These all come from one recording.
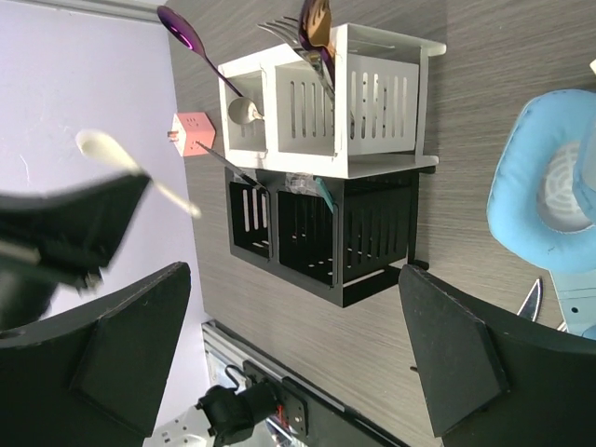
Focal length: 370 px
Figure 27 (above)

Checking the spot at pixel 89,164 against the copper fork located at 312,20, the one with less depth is the copper fork located at 312,20.
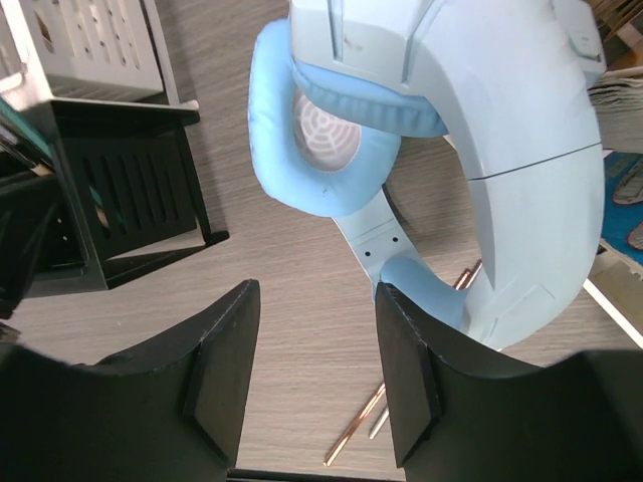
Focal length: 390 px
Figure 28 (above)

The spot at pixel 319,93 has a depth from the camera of 142 mm.
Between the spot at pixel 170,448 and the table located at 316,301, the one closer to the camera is the spot at pixel 170,448.
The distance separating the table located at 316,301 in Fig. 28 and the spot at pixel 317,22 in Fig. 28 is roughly 237 mm.
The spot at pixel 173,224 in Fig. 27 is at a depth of 843 mm.
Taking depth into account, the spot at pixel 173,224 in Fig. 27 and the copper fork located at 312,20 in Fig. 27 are 704 mm apart.
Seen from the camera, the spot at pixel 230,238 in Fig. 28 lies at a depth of 344 mm.
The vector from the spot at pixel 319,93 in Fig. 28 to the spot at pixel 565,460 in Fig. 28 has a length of 130 mm.
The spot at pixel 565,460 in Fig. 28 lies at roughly 39 mm from the camera.
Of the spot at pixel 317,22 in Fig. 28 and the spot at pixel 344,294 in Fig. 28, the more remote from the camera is the spot at pixel 344,294 in Fig. 28.
